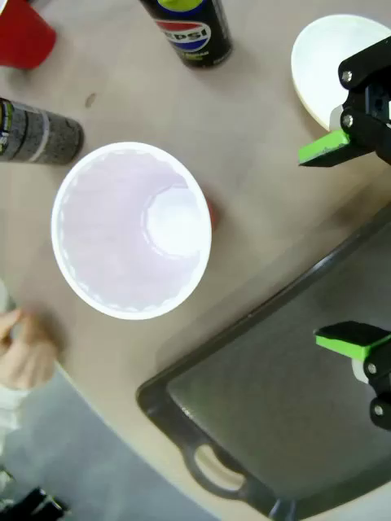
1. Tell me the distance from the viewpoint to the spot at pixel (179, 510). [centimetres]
131.7
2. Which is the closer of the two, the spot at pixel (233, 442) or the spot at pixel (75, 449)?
spot at pixel (233, 442)
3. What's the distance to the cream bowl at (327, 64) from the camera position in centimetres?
16.4
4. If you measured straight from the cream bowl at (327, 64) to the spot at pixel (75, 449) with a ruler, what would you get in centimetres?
194.7
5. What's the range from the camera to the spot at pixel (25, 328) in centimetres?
26.4
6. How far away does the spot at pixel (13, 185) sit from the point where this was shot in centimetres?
28.7
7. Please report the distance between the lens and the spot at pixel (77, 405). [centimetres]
132.2
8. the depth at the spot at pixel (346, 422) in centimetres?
24.8
